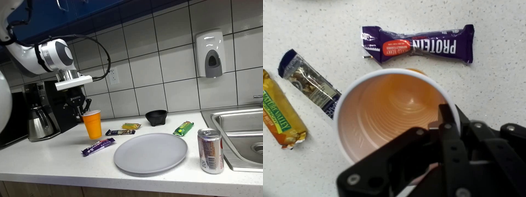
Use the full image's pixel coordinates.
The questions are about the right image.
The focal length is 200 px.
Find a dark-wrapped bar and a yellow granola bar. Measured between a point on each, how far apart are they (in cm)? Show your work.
Dark-wrapped bar: at (310, 80), depth ≈ 28.6 cm
Yellow granola bar: at (276, 109), depth ≈ 28.9 cm
Difference across the image ≈ 6.6 cm
Depth difference = 28.9 - 28.6 = 0.3 cm
Total distance = sqrt(difference across the image^2 + depth difference^2) = sqrt(6.6^2 + 0.3^2) = 6.6 cm
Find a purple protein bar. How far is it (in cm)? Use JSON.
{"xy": [427, 49], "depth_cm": 25.1}
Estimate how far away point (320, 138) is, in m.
0.33
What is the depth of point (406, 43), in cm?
24.7
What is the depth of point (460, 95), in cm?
29.5
